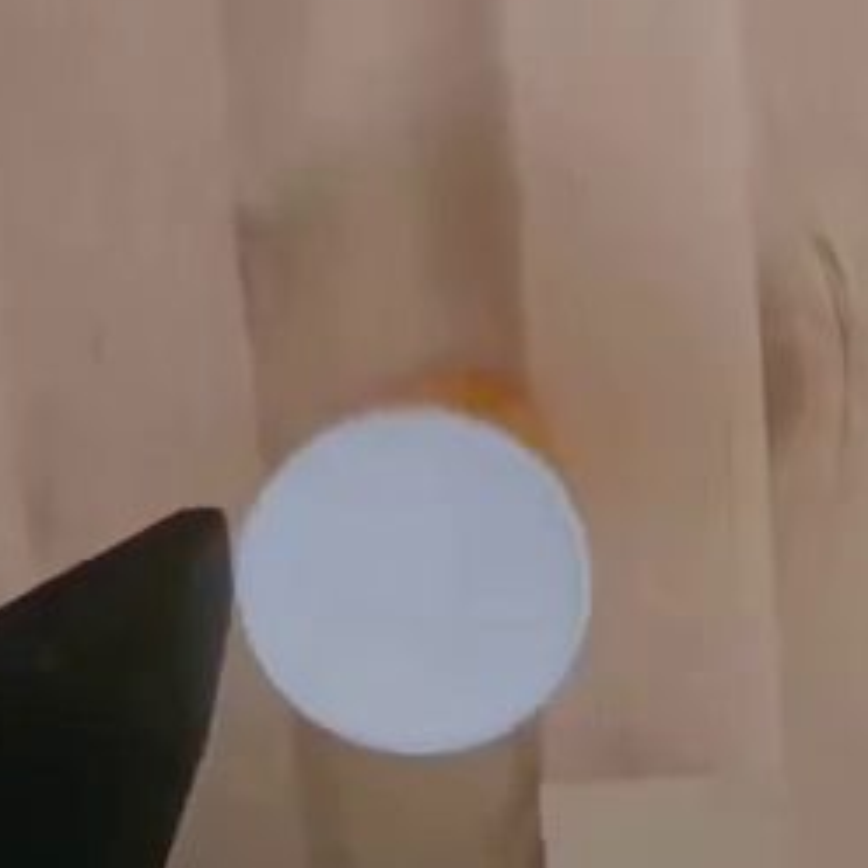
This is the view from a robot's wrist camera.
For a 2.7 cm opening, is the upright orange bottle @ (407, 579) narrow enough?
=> no
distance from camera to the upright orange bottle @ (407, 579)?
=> around 14.3 cm
